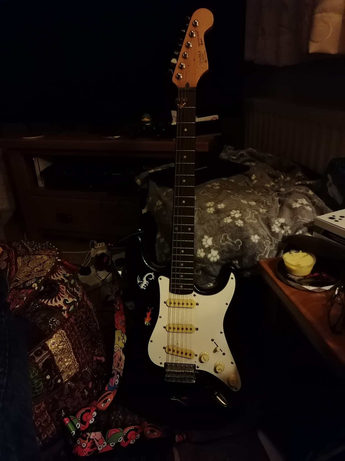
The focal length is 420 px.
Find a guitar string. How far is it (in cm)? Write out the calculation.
Position in the image: (177, 217)
Edge pixels: (173, 361), (179, 88)
Size in pixels = √((179 − 173)² + (361 − 88)²) = 273 px
Real size ≈ 66.0 cm
Distance from the camera = focal length × real size ÷ size in pixels = 420 × 66.0 ÷ 273 = 101.5 cm
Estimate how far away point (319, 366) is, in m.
1.032
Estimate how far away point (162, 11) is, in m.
1.468
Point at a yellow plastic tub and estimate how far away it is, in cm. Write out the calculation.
Position in the image: (299, 262)
Edge pixels: (283, 260), (314, 264)
Size in pixels = √((314 − 283)² + (264 − 260)²) = 31 px
Real size ≈ 6.4 cm
Distance from the camera = focal length × real size ÷ size in pixels = 420 × 6.4 ÷ 31 = 86.7 cm
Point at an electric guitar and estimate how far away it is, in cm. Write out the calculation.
Position in the image: (171, 295)
Edge pixels: (178, 418), (197, 11)
Size in pixels = √((197 − 178)² + (418 − 11)²) = 407 px
Real size ≈ 94.0 cm
Distance from the camera = focal length × real size ÷ size in pixels = 420 × 94.0 ÷ 407 = 97.0 cm
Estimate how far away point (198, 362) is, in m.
0.944
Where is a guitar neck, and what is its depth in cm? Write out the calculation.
Position in the image: (184, 197)
Edge pixels: (181, 294), (188, 88)
Size in pixels = √((188 − 181)² + (294 − 88)²) = 206 px
Real size ≈ 49.7 cm
Distance from the camera = focal length × real size ÷ size in pixels = 420 × 49.7 ÷ 206 = 101.3 cm
